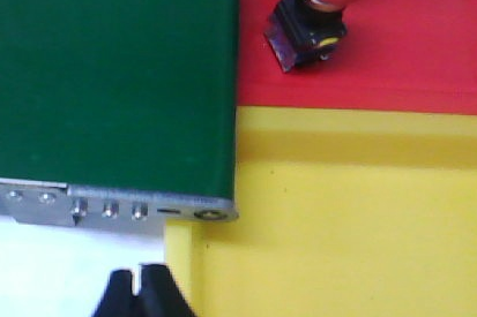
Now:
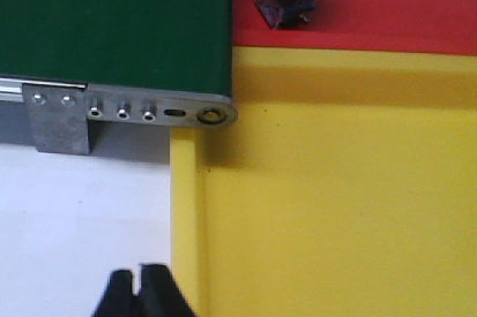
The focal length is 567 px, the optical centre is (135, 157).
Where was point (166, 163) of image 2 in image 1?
[160, 239]
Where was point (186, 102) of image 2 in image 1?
[181, 205]
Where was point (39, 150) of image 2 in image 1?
[19, 221]
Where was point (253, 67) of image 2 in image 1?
[259, 131]
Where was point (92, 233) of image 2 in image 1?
out of view
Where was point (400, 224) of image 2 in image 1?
[412, 312]
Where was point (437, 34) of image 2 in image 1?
[469, 74]
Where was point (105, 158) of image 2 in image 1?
[93, 230]
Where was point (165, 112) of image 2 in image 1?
[158, 210]
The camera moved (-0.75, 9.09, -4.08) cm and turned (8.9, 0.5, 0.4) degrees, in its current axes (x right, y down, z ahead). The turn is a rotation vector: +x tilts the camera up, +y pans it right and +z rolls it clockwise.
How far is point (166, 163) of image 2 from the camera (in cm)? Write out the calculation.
In image 1: (160, 239)
Lens distortion: small
With the camera's turn undone = (160, 239) rotated by (-8.9, -0.5, -0.4) degrees = (157, 332)
Disparity in y = 332 - 163 = 169 px
Pixels from centre = 332 - 157 = 175 px
Depth = (focal length * move down - pixels from centre * move ahead) / disparity = (567 * 9.09 - 175 * (-4.08)) / 169 = (5154.03 - (-714)) / 169 = 5868.03 / 169 = 34.7 cm
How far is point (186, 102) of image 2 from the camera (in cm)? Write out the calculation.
In image 1: (181, 205)
Lens distortion: small
With the camera's turn undone = (181, 205) rotated by (-8.9, -0.5, -0.4) degrees = (178, 295)
Disparity in y = 295 - 102 = 193 px
Pixels from centre = 295 - 157 = 138 px
Depth = (focal length * move down - pixels from centre * move ahead) / disparity = (567 * 9.09 - 138 * (-4.08)) / 193 = (5154.03 - (-563.04)) / 193 = 5717.07 / 193 = 29.6 cm
